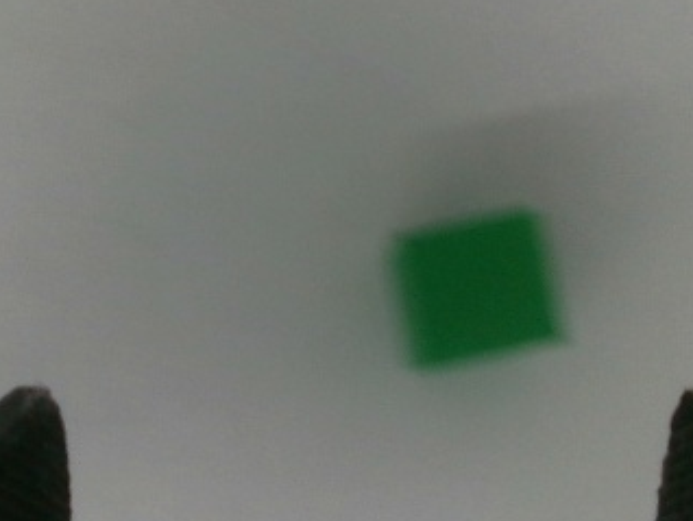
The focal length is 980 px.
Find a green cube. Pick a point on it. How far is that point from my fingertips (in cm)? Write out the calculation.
Where the fingertips would meet: at (355, 467), depth ≈ 11.9 cm
Green cube: at (476, 286), depth ≈ 33.8 cm
Forward = object depth - fingertip depth = 33.8 - 11.9 = 21.9 cm
Right of the fingertips ≈ 5.5 cm
Down from the fingertips ≈ -0.3 cm
Total distance = √(forward² + right² + down²) = √(21.9² + 5.5² + (-0.3)²) = 22.6 cm
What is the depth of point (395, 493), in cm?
37.4
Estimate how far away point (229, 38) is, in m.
0.412
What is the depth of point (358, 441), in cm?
37.8
